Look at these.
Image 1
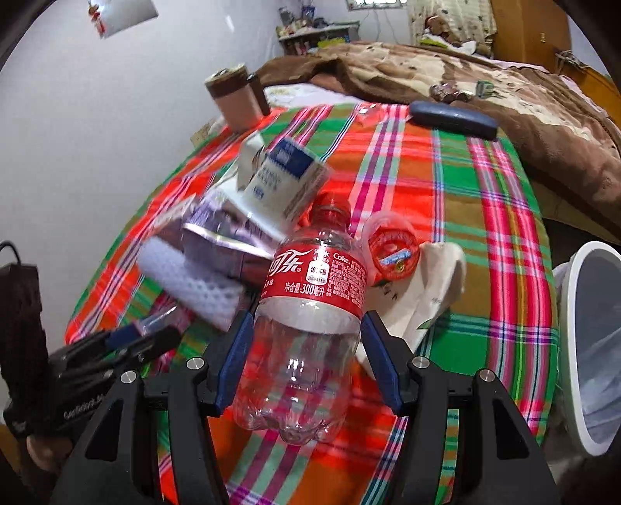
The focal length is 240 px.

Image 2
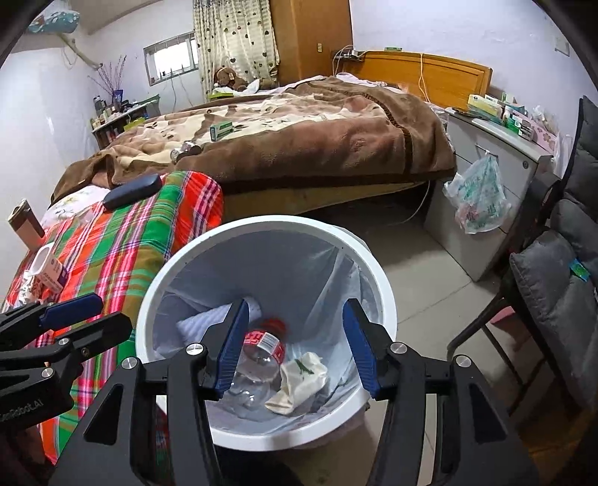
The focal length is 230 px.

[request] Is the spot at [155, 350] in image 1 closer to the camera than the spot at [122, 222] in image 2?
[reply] Yes
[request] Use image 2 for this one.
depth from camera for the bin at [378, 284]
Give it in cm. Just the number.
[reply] 18.8
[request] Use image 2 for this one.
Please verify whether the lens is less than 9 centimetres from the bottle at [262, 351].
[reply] No
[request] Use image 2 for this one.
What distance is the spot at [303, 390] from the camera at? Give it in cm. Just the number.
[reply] 22.0
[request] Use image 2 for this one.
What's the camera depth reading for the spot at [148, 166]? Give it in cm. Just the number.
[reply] 64.2
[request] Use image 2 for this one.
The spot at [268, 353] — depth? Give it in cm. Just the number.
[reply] 23.3
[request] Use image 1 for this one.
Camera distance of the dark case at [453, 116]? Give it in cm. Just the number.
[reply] 25.4
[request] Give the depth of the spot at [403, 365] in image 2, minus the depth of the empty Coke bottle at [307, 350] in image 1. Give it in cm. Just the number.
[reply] -3.7
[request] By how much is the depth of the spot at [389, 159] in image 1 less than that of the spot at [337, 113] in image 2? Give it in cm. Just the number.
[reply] 61.5
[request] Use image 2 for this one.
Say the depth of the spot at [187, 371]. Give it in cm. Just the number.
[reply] 6.2
